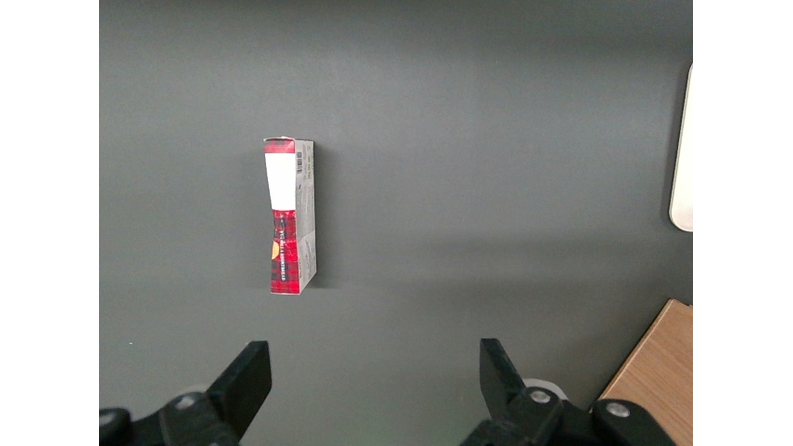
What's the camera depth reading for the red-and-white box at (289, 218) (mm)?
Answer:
449 mm.
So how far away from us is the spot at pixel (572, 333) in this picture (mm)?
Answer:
594 mm.
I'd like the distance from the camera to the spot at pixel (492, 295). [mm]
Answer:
580 mm.
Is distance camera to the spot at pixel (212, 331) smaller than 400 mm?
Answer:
No.
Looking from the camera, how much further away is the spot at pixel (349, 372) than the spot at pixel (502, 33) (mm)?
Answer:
112 mm.
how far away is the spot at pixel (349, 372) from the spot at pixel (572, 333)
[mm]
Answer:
379 mm.
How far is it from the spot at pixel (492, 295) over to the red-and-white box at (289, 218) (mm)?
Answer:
337 mm.
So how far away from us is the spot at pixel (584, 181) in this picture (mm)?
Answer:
541 mm.
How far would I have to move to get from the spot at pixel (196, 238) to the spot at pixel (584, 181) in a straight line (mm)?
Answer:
600 mm.
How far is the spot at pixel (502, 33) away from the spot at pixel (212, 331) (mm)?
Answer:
636 mm.
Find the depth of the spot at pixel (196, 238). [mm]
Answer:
555 mm.
